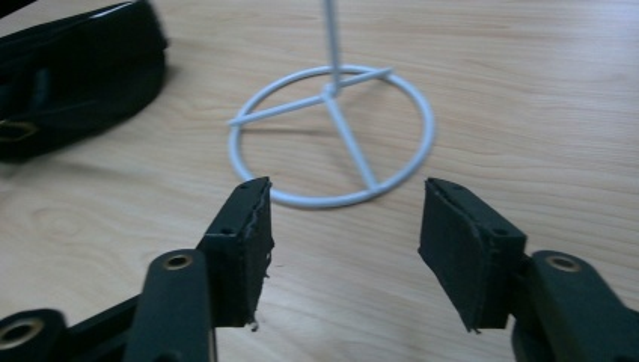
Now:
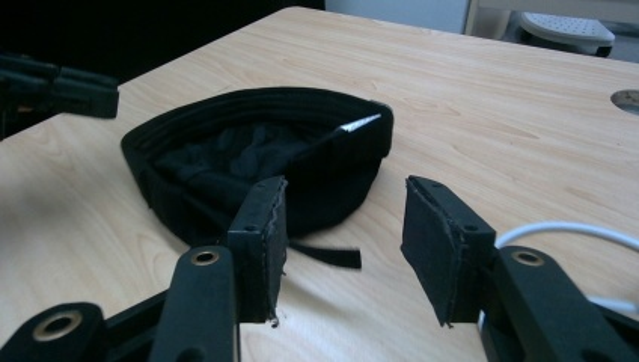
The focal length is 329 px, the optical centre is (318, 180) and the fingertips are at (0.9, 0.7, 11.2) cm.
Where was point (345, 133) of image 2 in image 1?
[91, 19]
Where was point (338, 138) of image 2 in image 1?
[83, 24]
